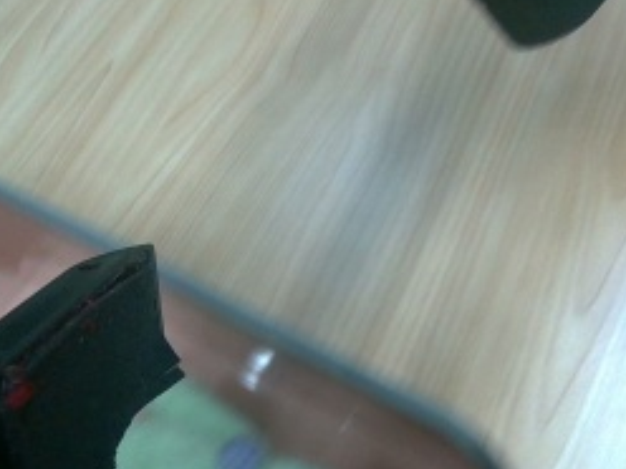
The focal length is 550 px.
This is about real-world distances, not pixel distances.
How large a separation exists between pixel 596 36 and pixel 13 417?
305 millimetres

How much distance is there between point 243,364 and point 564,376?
133 mm

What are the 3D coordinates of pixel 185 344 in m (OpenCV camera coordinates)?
(-0.055, 0.048, 0.245)

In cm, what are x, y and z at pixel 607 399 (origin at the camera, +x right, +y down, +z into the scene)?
(11.6, 6.5, 20.3)

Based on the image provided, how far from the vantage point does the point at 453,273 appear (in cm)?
23.8

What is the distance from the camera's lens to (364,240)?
0.829 ft

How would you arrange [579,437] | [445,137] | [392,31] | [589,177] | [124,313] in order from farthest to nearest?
[392,31]
[445,137]
[589,177]
[579,437]
[124,313]

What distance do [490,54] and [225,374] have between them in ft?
0.680

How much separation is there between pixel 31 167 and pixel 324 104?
161 mm

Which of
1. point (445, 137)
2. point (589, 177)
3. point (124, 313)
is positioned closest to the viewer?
point (124, 313)

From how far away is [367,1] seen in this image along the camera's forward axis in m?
0.315

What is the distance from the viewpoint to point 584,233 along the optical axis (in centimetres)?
23.3

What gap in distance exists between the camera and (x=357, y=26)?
0.308 metres

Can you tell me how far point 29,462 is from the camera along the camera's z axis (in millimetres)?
64

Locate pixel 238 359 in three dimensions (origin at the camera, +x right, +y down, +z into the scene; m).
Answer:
(-0.031, 0.054, 0.238)

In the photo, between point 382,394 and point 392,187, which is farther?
point 392,187

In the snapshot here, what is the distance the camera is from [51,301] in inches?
3.00

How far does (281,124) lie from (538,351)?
168 millimetres

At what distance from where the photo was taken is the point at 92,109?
0.319 metres

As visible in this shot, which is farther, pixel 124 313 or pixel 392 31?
pixel 392 31

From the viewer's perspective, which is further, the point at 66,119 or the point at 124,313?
the point at 66,119

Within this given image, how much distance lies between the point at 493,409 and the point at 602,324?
5.8cm

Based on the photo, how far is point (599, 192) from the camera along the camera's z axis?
0.785ft
